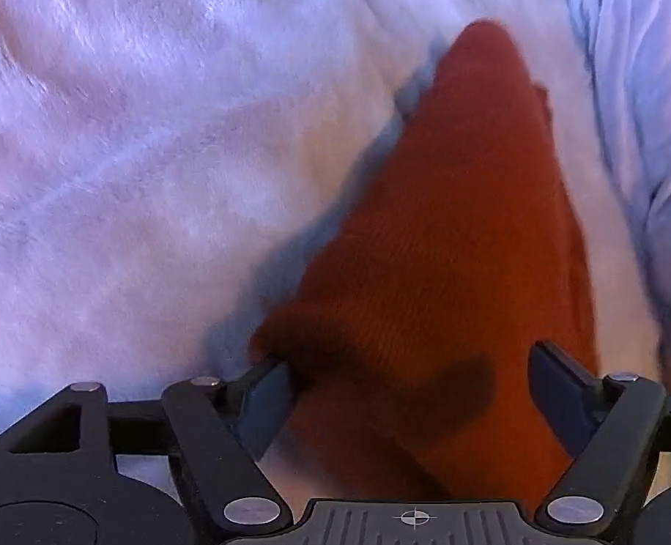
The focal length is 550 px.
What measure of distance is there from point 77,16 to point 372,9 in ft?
0.513

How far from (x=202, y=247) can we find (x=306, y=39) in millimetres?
99

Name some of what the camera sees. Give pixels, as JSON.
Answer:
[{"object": "rust-red knit garment", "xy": [447, 248]}]

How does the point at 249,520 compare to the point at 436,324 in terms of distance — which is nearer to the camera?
the point at 249,520

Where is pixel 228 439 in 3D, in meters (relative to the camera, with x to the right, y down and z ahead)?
(-0.017, 0.027, 0.084)

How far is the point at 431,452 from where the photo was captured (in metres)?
0.138

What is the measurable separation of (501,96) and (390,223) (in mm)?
101

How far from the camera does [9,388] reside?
119mm

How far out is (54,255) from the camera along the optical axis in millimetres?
132

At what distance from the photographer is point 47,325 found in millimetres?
129

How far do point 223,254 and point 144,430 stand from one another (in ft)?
0.285

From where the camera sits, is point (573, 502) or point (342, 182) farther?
point (342, 182)

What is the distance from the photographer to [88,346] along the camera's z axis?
0.137 m

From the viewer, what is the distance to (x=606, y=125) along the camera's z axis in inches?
21.48

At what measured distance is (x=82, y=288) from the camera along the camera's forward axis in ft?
0.451

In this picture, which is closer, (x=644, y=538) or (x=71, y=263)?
(x=644, y=538)

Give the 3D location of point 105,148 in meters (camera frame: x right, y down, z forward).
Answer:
(-0.067, -0.034, 0.145)

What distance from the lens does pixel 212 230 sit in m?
0.170
